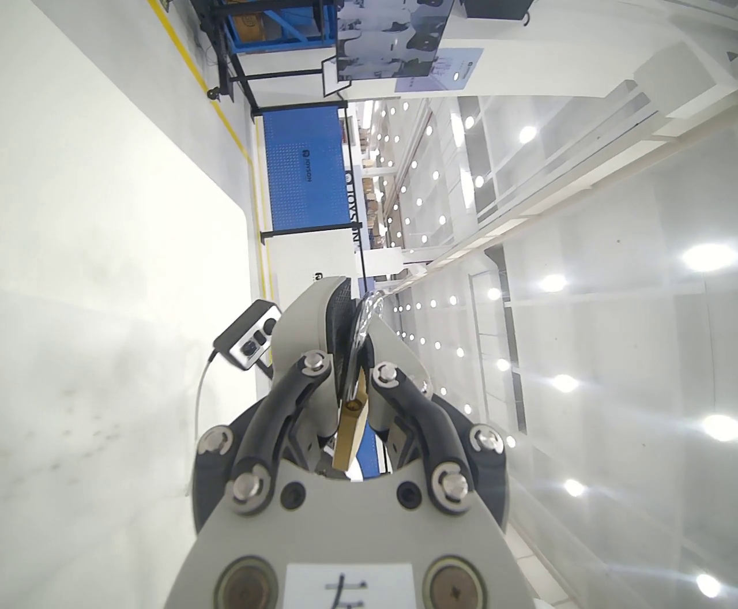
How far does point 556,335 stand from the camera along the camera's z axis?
23.003ft

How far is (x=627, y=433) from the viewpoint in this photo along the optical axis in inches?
219.38

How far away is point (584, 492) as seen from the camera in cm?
639.4

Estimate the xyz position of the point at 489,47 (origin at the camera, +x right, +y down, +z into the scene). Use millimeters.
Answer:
(1288, -2540, 2532)

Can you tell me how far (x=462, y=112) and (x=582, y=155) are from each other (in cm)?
413.6

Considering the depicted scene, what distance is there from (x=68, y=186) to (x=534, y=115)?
8.751 meters

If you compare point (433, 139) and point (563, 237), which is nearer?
point (563, 237)

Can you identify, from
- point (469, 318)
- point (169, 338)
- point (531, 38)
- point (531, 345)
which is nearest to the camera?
point (169, 338)

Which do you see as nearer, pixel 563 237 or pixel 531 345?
pixel 563 237

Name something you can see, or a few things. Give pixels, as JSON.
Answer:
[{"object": "padlock", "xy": [352, 427]}]

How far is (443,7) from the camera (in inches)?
67.09

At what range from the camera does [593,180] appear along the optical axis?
519.6cm

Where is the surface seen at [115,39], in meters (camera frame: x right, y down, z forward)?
(-1.030, -1.120, 1.013)

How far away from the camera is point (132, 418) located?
27.0 centimetres

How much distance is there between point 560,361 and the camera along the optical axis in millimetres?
6972

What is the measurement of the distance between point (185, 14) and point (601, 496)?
34.316ft

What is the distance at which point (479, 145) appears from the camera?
774.1 centimetres

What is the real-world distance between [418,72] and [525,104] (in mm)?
6193
